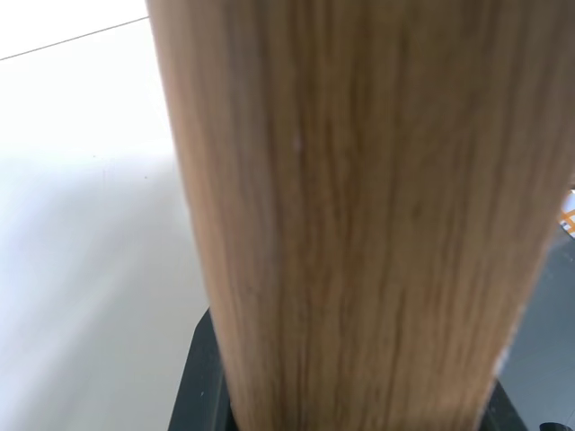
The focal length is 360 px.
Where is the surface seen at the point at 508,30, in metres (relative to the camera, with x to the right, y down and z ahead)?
(0.025, -0.021, 0.039)

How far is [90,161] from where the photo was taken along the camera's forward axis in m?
0.195

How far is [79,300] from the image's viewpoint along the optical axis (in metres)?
0.153

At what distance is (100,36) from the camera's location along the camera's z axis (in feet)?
0.816

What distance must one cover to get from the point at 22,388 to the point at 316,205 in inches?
5.58

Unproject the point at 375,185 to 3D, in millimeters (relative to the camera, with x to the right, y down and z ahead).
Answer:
(11, -4, 45)

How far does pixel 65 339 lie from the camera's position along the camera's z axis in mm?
141

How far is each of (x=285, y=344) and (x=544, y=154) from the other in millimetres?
45

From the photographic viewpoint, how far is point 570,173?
4.6cm

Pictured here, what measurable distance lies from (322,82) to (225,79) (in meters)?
0.012

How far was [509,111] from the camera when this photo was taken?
0.137 feet

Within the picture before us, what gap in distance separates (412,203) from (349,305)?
1.8 cm

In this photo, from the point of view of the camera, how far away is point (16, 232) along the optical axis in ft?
0.518

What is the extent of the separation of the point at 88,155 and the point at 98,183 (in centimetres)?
2.0

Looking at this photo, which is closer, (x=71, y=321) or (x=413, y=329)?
(x=413, y=329)

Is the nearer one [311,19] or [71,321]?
[311,19]

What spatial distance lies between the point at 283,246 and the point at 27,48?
25.4 centimetres

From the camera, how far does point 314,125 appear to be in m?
0.043

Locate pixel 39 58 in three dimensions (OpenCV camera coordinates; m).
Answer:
(-0.152, -0.098, 0.215)

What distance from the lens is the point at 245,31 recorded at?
0.040 m
